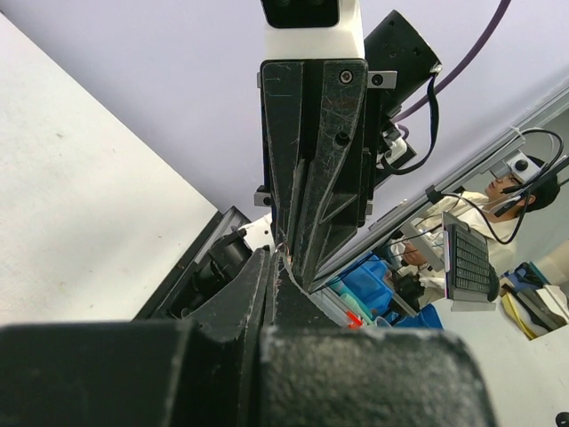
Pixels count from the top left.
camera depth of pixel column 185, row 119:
823 millimeters
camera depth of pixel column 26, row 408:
30 millimeters
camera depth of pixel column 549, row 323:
2202 millimeters
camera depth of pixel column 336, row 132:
180 millimeters
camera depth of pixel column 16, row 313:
413 millimeters
